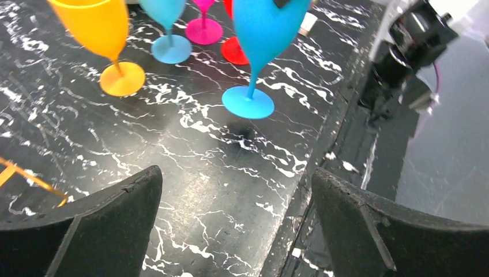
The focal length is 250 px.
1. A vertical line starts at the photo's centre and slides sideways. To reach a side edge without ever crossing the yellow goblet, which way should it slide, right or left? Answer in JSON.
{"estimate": "right"}
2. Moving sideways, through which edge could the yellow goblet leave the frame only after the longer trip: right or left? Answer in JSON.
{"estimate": "right"}
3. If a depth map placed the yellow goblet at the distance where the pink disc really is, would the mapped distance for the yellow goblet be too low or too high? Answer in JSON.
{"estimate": "too high"}
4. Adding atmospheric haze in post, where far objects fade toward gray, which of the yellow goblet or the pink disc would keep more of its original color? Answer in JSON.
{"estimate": "the yellow goblet"}
